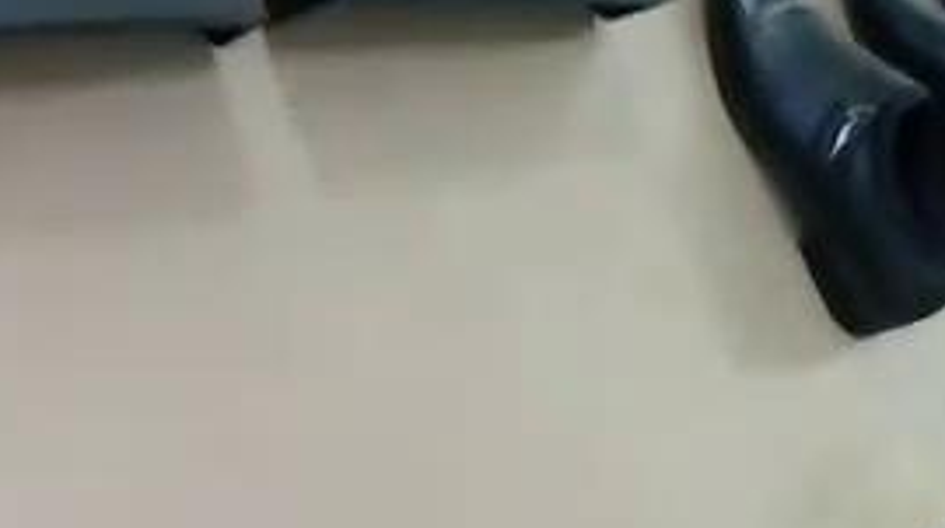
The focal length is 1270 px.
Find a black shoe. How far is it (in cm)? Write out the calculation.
Position in the image: (869, 176)
Edges: (762, 162), (915, 84)
Apparent span = √((915 - 762)² + (162 - 84)²) = 172 px
Actual span ≈ 10.4 cm
Distance from the camera = focal length × actual span / apparent span = 1270 × 10.4 / 172 = 76.8 cm
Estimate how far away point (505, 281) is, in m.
0.618
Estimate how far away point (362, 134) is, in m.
0.592
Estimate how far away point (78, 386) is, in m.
0.461
